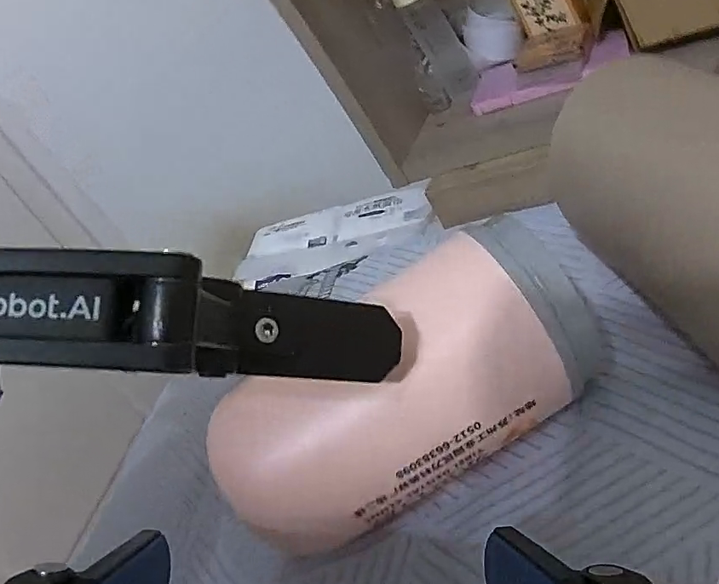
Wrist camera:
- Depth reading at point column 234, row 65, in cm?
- ~97.0 cm
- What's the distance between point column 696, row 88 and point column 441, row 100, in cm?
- ~56.4 cm
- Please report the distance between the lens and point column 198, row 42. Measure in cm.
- ~95.5 cm
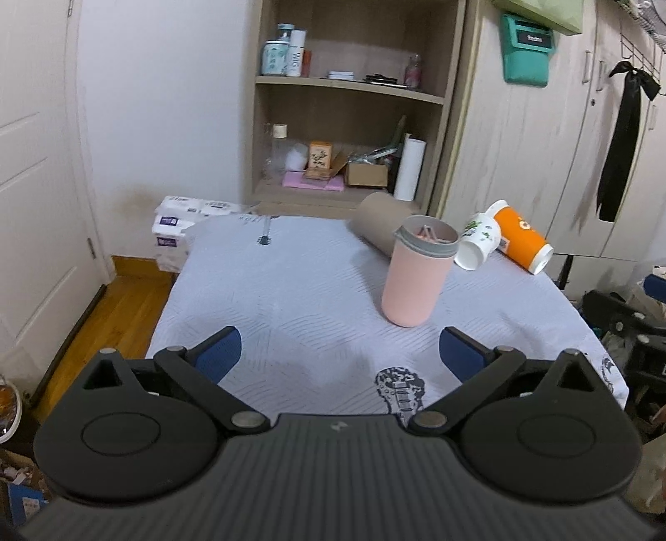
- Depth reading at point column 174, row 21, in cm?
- ~73.1 cm
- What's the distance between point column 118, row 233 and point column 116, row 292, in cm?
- ~28.3 cm
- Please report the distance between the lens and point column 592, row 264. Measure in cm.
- ~88.4 cm
